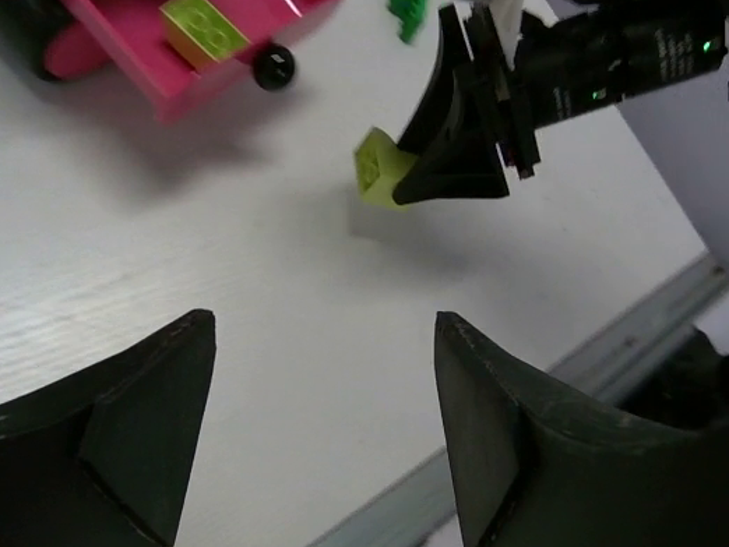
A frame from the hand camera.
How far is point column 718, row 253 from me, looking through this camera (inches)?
Looks like 29.0 inches.
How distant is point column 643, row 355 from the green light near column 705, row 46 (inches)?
About 13.6 inches, straight-line.
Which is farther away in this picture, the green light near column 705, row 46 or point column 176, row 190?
My answer is point column 176, row 190.
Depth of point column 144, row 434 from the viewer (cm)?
Depth: 9.8 centimeters.
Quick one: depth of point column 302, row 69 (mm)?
Estimated at 479 millimeters.
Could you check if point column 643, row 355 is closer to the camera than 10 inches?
No
